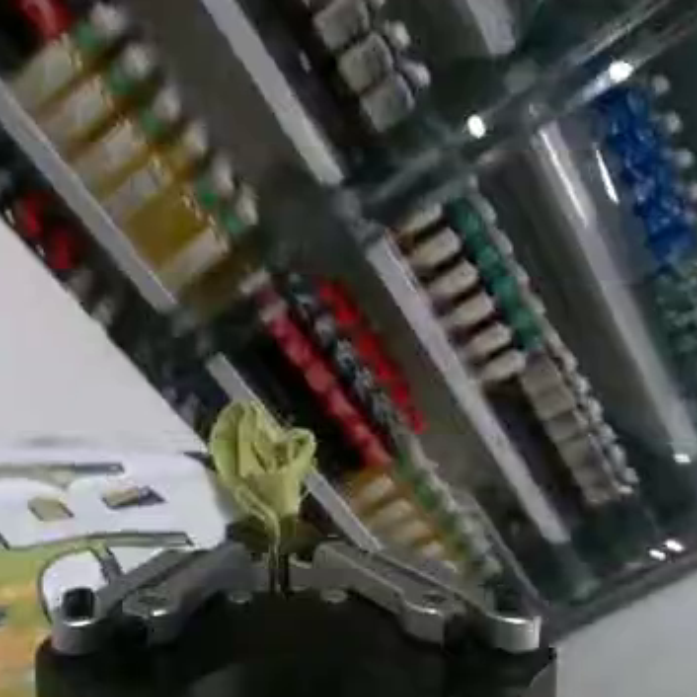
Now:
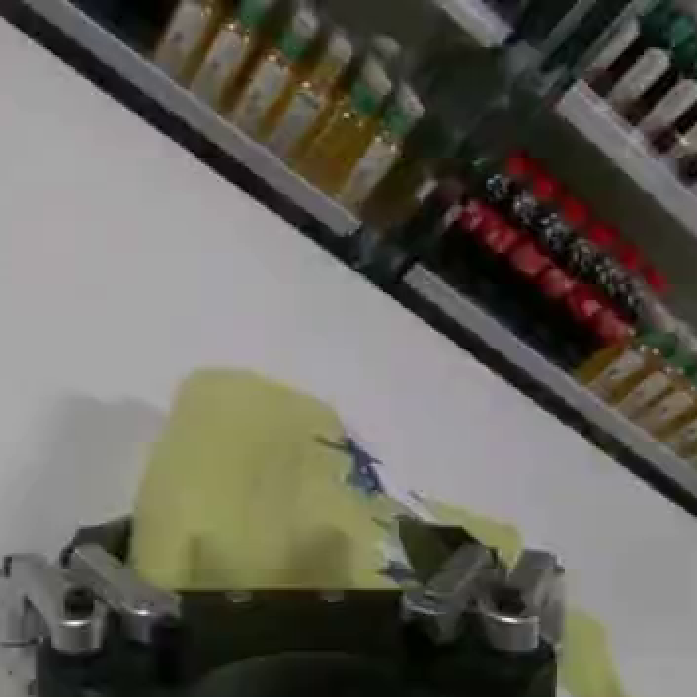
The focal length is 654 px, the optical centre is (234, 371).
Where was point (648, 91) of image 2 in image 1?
[440, 264]
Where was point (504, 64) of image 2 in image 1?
[335, 203]
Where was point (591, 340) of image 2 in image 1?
[355, 458]
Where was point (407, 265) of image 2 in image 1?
[210, 353]
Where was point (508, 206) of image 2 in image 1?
[311, 326]
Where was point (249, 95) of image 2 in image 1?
[100, 154]
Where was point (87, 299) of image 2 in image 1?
out of view
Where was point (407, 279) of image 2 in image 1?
[209, 367]
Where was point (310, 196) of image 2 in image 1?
[136, 266]
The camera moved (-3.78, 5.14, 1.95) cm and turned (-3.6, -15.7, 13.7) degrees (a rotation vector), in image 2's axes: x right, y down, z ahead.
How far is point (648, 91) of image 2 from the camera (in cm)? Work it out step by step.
In image 1: (440, 264)
Lens distortion: small
With the camera's turn undone = (440, 264) rotated by (3.6, 15.7, -13.7) degrees = (621, 128)
Shift in y = 128 − 91 = 37 px
Pixels from centre = 128 − 371 = -243 px
Depth = (focal length × move down − pixels from centre × move ahead) ÷ shift = (654 × 5.14 − (-243) × 1.95) ÷ 37 = (3361.56 − (-473.85)) ÷ 37 = 3835.41 ÷ 37 = 103.7 cm
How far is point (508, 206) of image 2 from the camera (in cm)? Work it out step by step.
In image 1: (311, 326)
Lens distortion: small
With the camera's turn undone = (311, 326) rotated by (3.6, 15.7, -13.7) degrees = (484, 239)
Shift in y = 239 − 206 = 33 px
Pixels from centre = 239 − 371 = -132 px
Depth = (focal length × move down − pixels from centre × move ahead) ÷ shift = (654 × 5.14 − (-132) × 1.95) ÷ 33 = (3361.56 − (-257.4)) ÷ 33 = 3618.96 ÷ 33 = 109.7 cm
